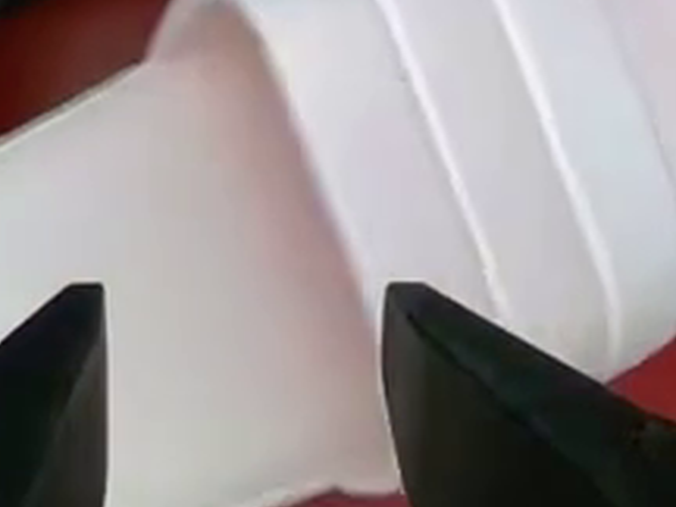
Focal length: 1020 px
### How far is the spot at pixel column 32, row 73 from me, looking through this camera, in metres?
The camera is 0.210 metres from the spot at pixel column 32, row 73.

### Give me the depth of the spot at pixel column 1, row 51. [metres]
Roughly 0.209 metres.

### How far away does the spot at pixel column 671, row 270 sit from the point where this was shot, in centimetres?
I'd estimate 21.1 centimetres.

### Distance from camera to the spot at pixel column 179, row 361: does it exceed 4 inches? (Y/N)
Y.

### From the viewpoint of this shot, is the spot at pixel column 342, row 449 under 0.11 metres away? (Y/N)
N.

